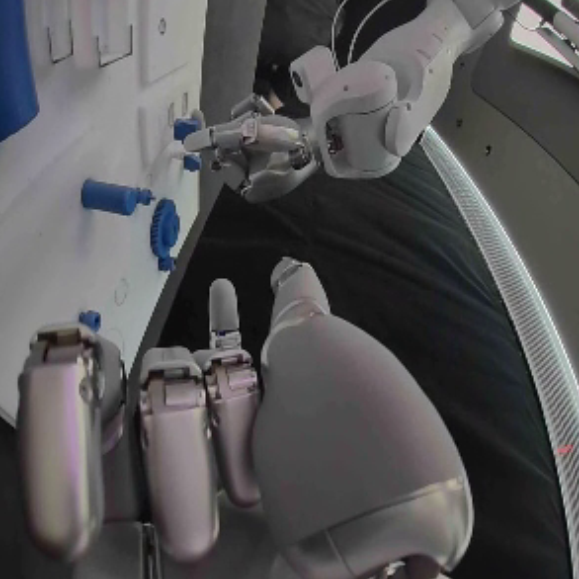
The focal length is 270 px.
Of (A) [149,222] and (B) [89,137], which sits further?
(A) [149,222]

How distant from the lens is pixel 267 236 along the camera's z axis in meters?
1.057

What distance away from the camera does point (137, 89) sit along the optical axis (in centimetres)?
19.1

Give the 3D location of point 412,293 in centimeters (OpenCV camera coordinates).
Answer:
(54.7, 0.7, 111.8)

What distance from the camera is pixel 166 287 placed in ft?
1.284

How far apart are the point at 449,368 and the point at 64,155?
1.172 m

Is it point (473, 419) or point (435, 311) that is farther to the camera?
point (435, 311)

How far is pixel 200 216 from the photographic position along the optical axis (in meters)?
0.506

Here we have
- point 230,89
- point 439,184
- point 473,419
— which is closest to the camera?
point 230,89

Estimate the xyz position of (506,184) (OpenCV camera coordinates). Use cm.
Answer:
(155.3, -64.2, 150.0)

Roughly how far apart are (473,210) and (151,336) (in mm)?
2217

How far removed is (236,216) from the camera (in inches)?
42.37

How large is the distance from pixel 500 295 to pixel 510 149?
92.8 cm

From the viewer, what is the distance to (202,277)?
2.837ft

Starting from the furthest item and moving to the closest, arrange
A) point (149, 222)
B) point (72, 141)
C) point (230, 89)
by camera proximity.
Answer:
point (230, 89) → point (149, 222) → point (72, 141)

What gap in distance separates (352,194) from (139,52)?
1392 millimetres

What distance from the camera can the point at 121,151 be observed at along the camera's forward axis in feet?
0.635

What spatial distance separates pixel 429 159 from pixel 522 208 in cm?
133.4

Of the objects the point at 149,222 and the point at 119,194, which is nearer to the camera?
the point at 119,194

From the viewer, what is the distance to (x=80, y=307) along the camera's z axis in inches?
6.31

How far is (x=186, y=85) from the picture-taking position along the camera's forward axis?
284 mm

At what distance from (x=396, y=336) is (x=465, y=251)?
3.315ft

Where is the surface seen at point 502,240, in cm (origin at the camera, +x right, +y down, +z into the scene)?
(140.3, -29.3, 142.4)
